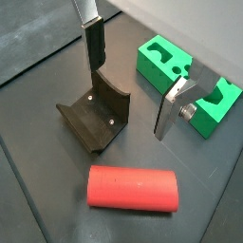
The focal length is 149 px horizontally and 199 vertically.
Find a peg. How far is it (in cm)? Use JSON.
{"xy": [133, 188], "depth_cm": 24.5}
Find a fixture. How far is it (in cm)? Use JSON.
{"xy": [96, 113], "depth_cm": 34.7}
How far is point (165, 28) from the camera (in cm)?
7.0
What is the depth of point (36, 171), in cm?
29.2
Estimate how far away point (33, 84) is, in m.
0.39
